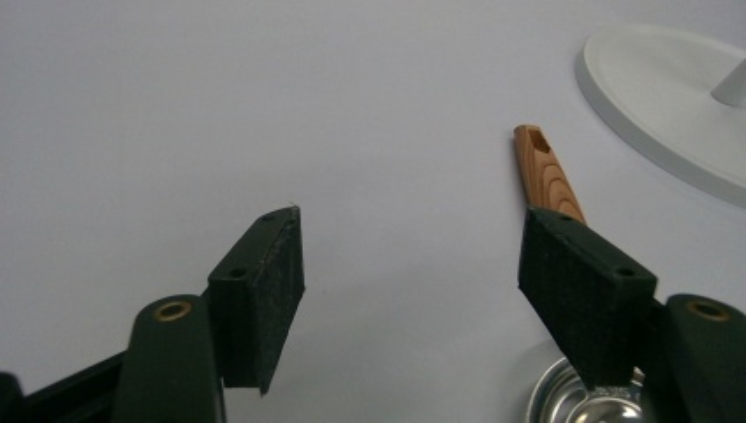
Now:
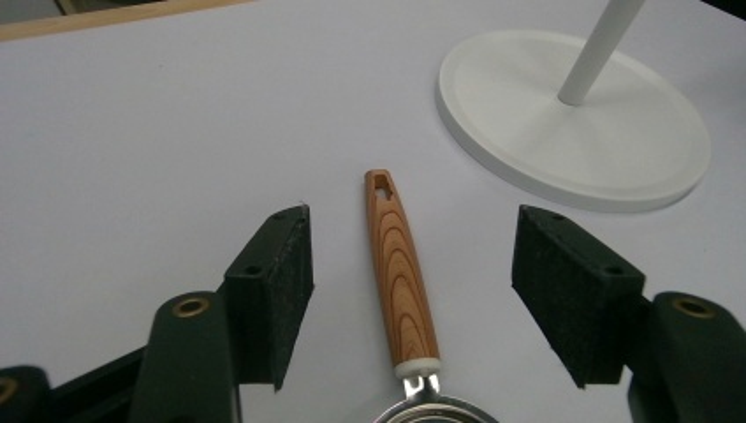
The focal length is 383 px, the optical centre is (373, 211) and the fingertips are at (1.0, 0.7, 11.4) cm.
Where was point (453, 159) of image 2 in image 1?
[598, 134]
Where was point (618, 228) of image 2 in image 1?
out of view
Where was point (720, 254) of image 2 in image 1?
out of view
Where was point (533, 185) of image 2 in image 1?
[690, 172]
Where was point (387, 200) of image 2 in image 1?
[546, 153]
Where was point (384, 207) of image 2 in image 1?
[544, 159]
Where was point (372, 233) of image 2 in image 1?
[527, 182]
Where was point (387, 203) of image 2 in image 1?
[547, 156]
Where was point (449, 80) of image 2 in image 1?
[594, 59]
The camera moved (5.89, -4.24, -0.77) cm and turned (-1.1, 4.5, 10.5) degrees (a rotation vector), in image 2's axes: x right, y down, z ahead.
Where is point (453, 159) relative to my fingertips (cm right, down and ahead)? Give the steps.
Match in image 1: (598, 134)
Lens distortion: small
Corrected for the turn = (598, 134) rotated by (1.1, -4.5, -10.5) degrees = (543, 94)
Shift in x = 543 − 453 = 90 px
Pixels from centre = 543 − 373 = 170 px
Depth = (focal length × move right − pixels from centre × move ahead) ÷ shift = (383 × 5.89 − 170 × (-0.77)) ÷ 90 = (2255.87 − (-130.9)) ÷ 90 = 2386.77 ÷ 90 = 26.5 cm
Right of the camera = (x − centre x) × depth ÷ focal length = (453 − 373) × 26.5 ÷ 383 = 5.5 cm
Down from the camera = (y − centre y) × depth ÷ focal length = (159 − 211) × 26.5 ÷ 383 = -3.6 cm
Offset = (right, down, depth) − fingertips = (5.5, -3.6, 26.5) − (1.0, 0.7, 11.4) = (4.5, -4.3, 15.1) cm
Between the fingers? no
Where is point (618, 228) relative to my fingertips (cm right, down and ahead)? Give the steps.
Match in image 1: out of view, so can't triangulate
Depth ≈ 23.3 cm
Right of the camera ≈ 15.1 cm
Down from the camera ≈ 1.0 cm
Offset = (right, down, depth) − fingertips = (15.1, 1.0, 23.3) − (1.0, 0.7, 11.4) = (14.1, 0.3, 11.9) cm
Between the fingers? no
